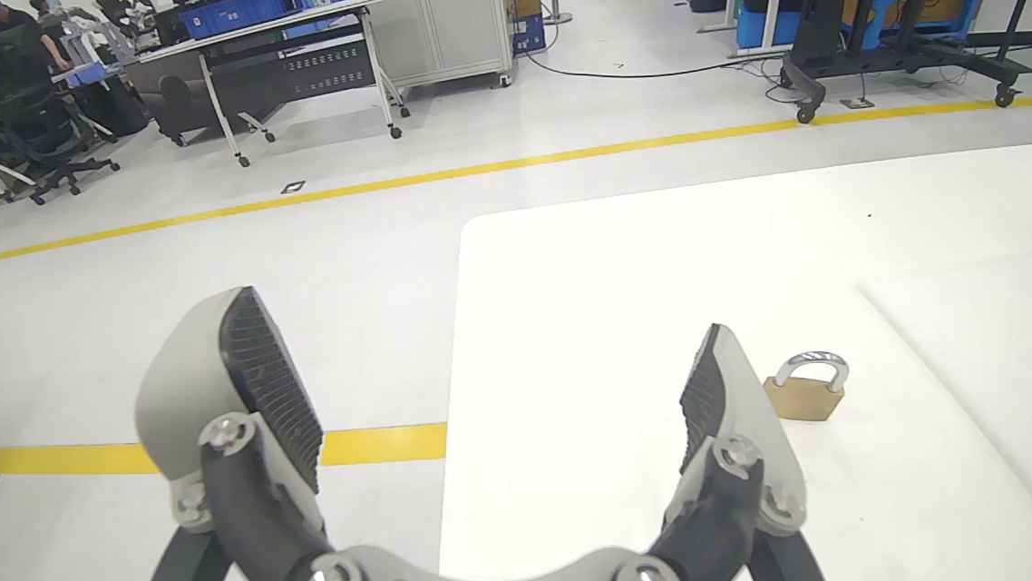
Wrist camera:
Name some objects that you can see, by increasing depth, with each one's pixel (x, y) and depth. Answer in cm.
brass padlock: [793, 398], 27.5 cm
blue plastic bin: [750, 25], 255.0 cm
blue plastic bin: [529, 31], 334.4 cm

